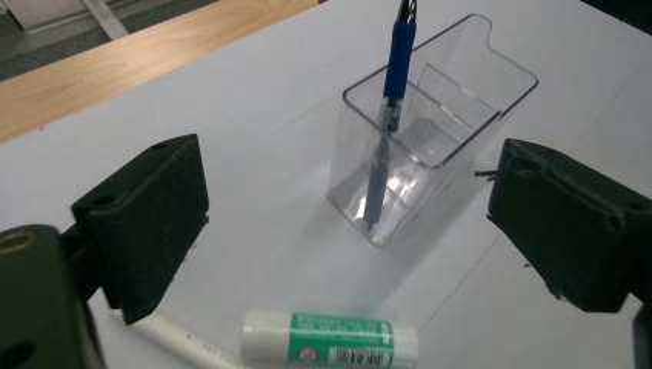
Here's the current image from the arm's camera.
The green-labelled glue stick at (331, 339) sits 178 millimetres from the camera.
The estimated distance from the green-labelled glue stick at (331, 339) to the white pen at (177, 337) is 91 millimetres.
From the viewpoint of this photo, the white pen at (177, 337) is 193 millimetres away.
